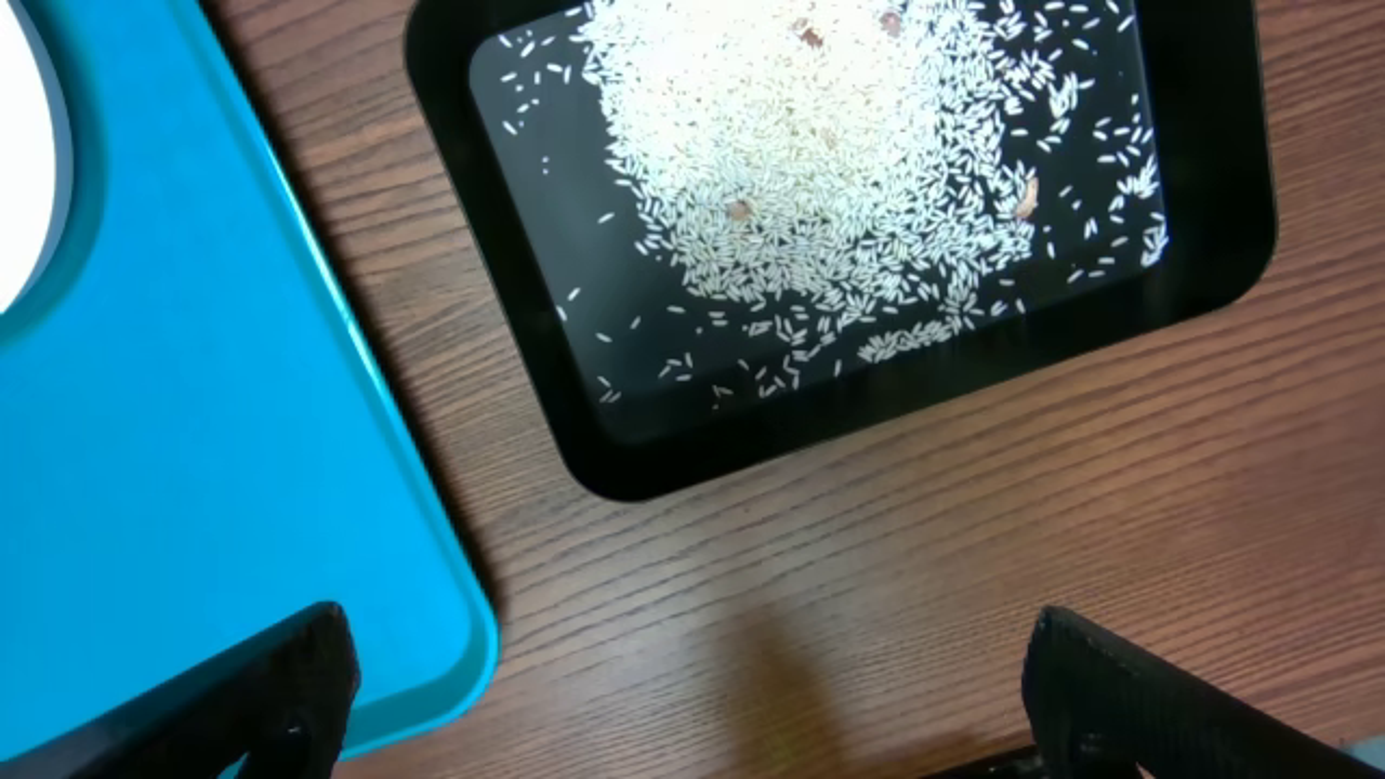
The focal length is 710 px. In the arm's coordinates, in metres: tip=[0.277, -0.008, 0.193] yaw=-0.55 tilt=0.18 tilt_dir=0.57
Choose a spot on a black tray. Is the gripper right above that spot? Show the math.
Black tray: pixel (641, 446)
Spot straight below the gripper: (650, 344)
Gap right in the image ≈ -0.004 m
Gap up in the image ≈ -0.043 m
Image right, in the arm's axes = (cos(yaw), sin(yaw)) = (cos(-0.55), sin(-0.55)) = (0.853, -0.523)
Image up, in the arm's axes = (-sin(yaw), cos(yaw)) = (0.523, 0.853)
Move = gap right × image right + gap up × image up = -0.004 × (0.853, -0.523) + (-0.043) × (0.523, 0.853) = (-0.026, -0.035) m
New position = tip + move = (0.277, -0.008) + (-0.026, -0.035) = (0.251, -0.043) m
Length of the move = √((-0.026)² + (-0.035)²) = 0.044 m
Lined up (within 0.02 m)? 0.044 ≥ 0.02, so no
